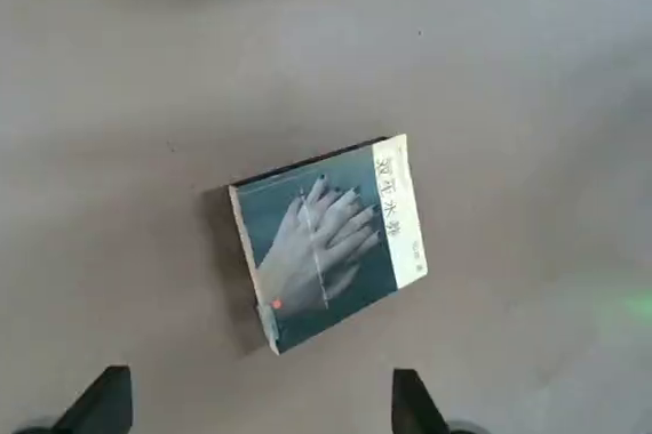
**How far is the fingertip position from the book near (330,225) in cm?**
~29.0 cm

